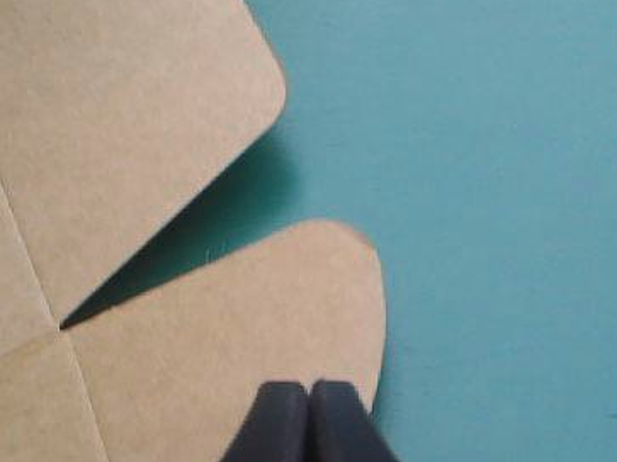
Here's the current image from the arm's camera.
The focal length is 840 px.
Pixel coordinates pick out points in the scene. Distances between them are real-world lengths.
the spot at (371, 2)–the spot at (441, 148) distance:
0.072 m
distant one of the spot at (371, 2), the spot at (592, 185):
The spot at (371, 2)
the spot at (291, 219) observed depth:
0.284 m
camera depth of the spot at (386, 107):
0.303 m
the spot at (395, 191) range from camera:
0.287 m
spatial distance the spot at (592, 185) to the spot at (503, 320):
0.058 m
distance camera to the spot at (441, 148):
0.293 m
